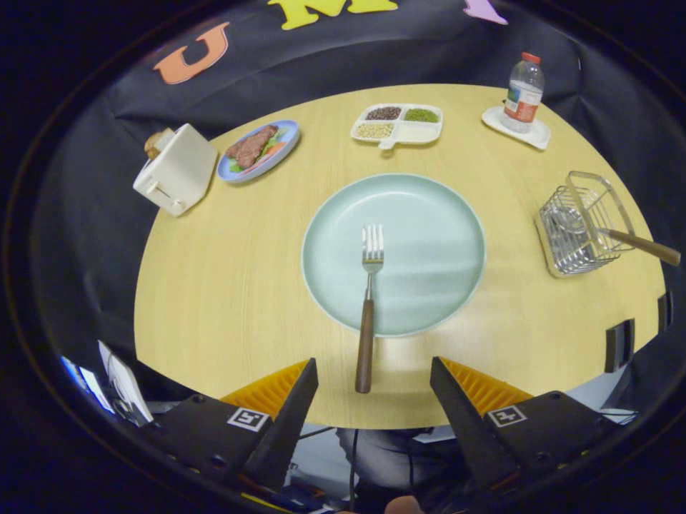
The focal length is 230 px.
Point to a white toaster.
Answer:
[176, 170]

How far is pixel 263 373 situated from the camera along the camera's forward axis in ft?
0.793

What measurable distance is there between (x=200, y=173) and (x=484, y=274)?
0.543 meters

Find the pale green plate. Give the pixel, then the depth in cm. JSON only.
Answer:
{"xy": [429, 215], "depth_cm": 25.3}

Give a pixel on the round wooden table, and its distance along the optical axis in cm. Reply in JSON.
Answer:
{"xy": [229, 285], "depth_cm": 30.9}

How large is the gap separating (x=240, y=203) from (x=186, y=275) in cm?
18.4

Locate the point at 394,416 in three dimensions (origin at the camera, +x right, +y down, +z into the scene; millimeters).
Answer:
(45, 192, 179)

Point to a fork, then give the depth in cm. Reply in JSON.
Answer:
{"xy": [367, 300], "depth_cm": 21.0}

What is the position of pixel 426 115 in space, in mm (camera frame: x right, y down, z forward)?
(146, -315, 338)

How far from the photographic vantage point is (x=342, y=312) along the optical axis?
230 mm

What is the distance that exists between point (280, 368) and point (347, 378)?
0.084 m

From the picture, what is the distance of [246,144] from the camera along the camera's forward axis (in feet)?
1.312

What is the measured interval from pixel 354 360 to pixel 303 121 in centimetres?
57.4

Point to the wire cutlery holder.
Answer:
[576, 225]

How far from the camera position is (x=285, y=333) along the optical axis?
0.255 m

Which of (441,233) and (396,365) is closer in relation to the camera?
(396,365)

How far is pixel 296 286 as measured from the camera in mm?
275

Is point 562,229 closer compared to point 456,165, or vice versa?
point 562,229

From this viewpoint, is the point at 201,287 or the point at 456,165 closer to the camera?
the point at 456,165

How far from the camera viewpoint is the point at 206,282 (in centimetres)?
32.9

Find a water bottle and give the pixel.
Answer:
[524, 93]

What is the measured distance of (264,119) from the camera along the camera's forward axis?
0.547m

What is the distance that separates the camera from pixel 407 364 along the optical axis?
0.664 ft
